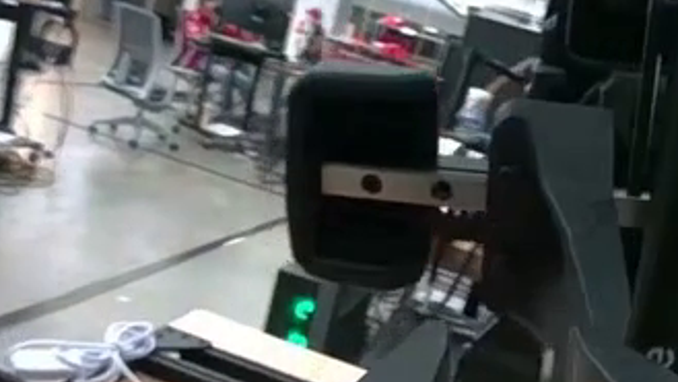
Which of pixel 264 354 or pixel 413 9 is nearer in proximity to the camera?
pixel 264 354

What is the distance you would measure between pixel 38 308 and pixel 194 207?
178.7 centimetres

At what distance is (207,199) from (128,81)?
1386mm

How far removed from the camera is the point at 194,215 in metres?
4.300

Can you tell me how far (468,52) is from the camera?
3475mm

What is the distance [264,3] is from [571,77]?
5.369 metres

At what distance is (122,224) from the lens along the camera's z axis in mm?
3892

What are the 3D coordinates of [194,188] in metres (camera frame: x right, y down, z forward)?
(-0.967, -0.004, 4.860)

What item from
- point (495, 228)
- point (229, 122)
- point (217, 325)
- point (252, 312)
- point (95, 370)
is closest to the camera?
point (495, 228)

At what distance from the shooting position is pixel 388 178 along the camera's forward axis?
7.38 inches

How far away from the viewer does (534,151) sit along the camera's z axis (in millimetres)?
156

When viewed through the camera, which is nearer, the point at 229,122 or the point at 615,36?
the point at 615,36

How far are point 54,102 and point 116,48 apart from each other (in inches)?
23.69

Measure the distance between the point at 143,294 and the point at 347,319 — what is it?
1.363 m

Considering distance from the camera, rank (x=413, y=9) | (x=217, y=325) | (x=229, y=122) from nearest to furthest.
(x=217, y=325), (x=413, y=9), (x=229, y=122)

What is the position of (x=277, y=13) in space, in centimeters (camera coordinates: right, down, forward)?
(-44.1, -133.7, 534.1)

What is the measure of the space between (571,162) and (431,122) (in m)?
0.046

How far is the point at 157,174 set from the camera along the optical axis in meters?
4.982

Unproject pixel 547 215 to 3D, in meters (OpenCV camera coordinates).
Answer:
(0.049, 0.006, 0.153)

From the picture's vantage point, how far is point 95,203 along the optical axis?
407.9 centimetres

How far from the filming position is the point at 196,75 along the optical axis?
571.0cm

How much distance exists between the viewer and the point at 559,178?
151 millimetres

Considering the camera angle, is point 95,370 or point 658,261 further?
point 95,370
